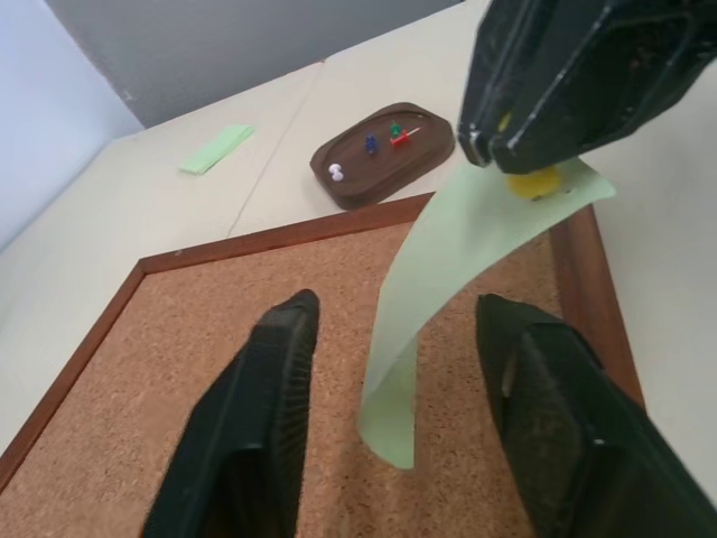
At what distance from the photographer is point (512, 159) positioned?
0.218ft

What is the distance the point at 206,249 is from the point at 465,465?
0.717 feet

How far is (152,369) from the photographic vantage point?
228 mm

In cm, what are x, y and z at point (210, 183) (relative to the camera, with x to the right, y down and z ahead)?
(-14.3, -8.4, 41.9)

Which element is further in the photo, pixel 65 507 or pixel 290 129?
pixel 290 129

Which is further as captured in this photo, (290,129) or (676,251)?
(290,129)

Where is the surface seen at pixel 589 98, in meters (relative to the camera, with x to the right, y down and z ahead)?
(0.035, -0.026, 0.066)

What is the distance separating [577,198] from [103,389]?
0.814 feet

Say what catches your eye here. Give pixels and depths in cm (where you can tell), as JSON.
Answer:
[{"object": "yellow pin", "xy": [531, 183]}, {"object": "tray", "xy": [387, 155], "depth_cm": 28.7}]

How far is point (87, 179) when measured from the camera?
0.632 m

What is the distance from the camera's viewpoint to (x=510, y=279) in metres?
0.174

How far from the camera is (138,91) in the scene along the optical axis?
82.6cm

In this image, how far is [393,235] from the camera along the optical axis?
22.2 centimetres

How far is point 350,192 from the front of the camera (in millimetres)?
272

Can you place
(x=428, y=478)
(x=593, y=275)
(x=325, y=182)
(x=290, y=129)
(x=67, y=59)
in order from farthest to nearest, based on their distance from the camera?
(x=67, y=59), (x=290, y=129), (x=325, y=182), (x=593, y=275), (x=428, y=478)

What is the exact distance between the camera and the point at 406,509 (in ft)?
0.429

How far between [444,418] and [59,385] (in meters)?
0.229

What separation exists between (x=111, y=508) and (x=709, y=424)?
0.705 feet
